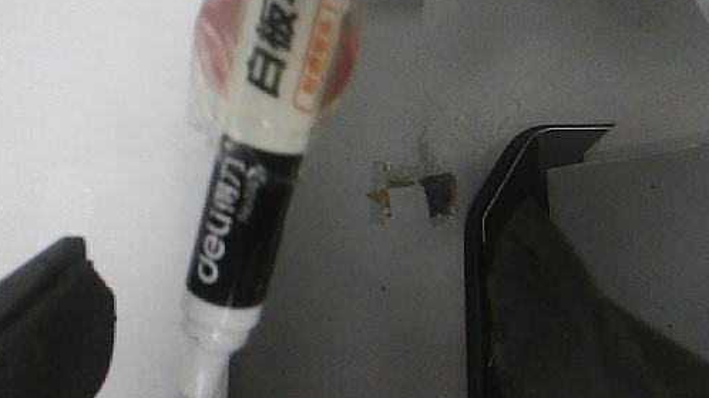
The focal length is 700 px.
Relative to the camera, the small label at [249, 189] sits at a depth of 0.115 meters.
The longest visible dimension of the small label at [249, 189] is 0.027 meters.
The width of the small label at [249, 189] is 0.014 meters.
